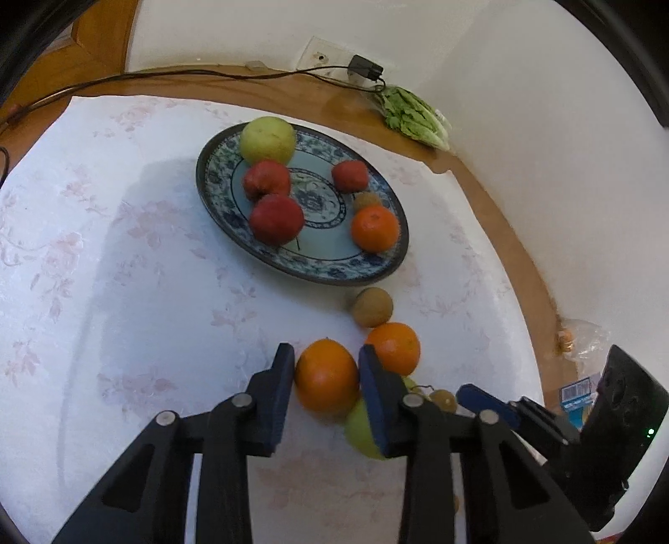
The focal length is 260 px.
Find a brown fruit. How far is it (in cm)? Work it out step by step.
Location: (372, 306)
Edge pixels: (353, 316), (391, 298)
Size in pixels = √((391 - 353)² + (316 - 298)²) = 42 px
Actual size ≈ 2.6 cm
Distance = focal length · actual size / size in pixels = 260 · 2.6 / 42 = 16.1 cm
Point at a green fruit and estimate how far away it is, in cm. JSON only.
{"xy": [266, 137], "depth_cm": 15.1}
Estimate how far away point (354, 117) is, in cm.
37.1
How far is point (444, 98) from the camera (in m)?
0.544
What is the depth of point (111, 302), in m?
0.099
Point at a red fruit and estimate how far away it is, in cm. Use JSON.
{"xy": [277, 218], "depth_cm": 13.4}
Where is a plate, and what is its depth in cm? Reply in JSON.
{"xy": [324, 254], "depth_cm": 17.2}
